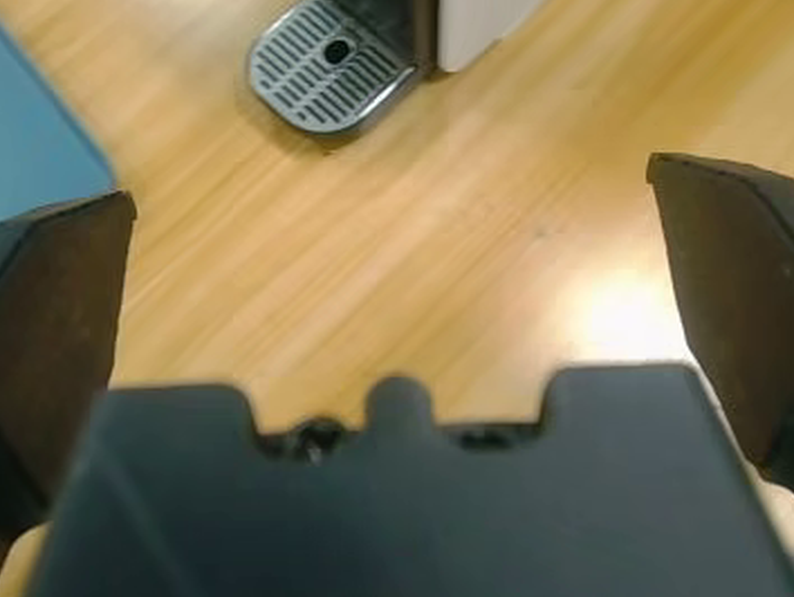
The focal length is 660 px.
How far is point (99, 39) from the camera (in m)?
0.430
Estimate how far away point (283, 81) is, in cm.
38.6
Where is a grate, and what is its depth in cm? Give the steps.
Position in the image: (319, 68)
Opposite edges: (287, 120), (362, 25)
Size in the image = √((362 − 287)² + (120 − 25)²) = 121 px
True size ≈ 7.5 cm
Depth = focal length × true size / size in the image = 660 × 7.5 / 121 = 40.9 cm
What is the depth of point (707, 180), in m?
0.105
